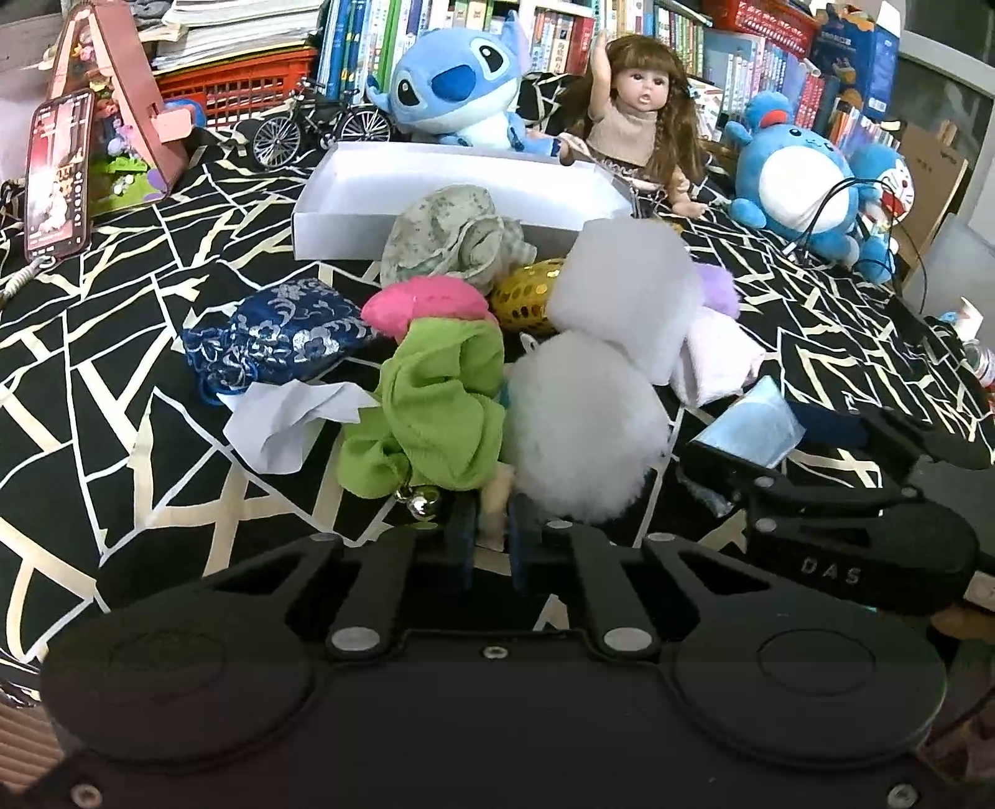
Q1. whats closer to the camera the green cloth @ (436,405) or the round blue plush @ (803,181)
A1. the green cloth

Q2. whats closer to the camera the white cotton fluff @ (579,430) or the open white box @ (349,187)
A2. the white cotton fluff

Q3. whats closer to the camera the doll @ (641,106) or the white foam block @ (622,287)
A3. the white foam block

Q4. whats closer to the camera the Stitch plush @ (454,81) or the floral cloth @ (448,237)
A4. the floral cloth

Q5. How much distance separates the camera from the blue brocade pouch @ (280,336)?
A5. 19.2 centimetres

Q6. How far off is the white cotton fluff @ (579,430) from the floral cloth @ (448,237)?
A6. 13.5 centimetres

